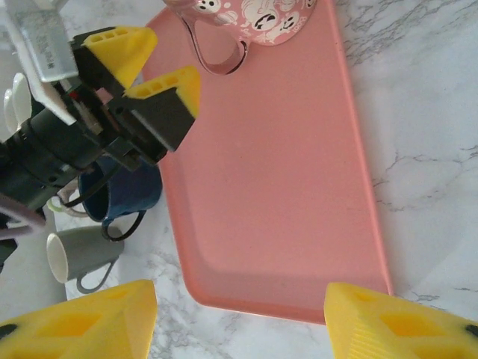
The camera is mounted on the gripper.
The grey mug near [78, 250]: still ahead of the fingertips after they advance 15 cm in the direction they face? Yes.
Operator check: the dark blue mug near [124, 191] left or right of TCP? Left.
The gripper must shift which way to line up with the grey mug near [78, 250], left or right? Left.
Looking at this frame, how far are the fingertips from the tray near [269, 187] (centimeters)? 22.2 cm.
Robot, how far forward along the approach axis is the dark blue mug near [124, 191] from your fingertips (centimeters)? 26.7 cm.
